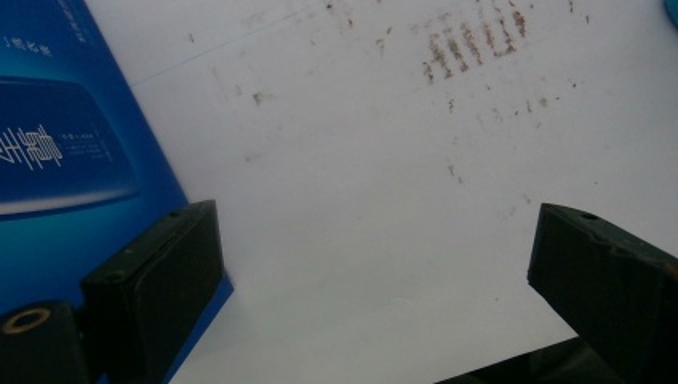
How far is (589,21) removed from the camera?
0.227 metres

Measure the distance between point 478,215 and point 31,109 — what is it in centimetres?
26.5

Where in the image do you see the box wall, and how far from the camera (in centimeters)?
(72, 151), 16.6 centimeters

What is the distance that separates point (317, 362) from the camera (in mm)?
281

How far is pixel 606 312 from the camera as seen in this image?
0.236 ft

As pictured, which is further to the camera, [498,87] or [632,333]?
[498,87]

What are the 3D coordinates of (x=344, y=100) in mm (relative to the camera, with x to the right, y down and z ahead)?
(4, -64, 239)

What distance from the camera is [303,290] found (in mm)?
268

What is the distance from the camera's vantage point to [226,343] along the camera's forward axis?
27.8 centimetres

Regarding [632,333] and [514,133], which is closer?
[632,333]

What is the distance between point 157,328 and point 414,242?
0.212m

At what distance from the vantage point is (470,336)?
10.80 inches

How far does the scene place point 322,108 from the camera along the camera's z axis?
0.240 metres

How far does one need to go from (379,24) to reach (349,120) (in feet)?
0.215

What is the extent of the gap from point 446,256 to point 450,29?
16.0cm

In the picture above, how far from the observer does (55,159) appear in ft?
0.510

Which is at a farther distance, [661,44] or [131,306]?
[661,44]

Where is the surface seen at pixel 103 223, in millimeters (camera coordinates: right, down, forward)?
(-116, 15, 168)
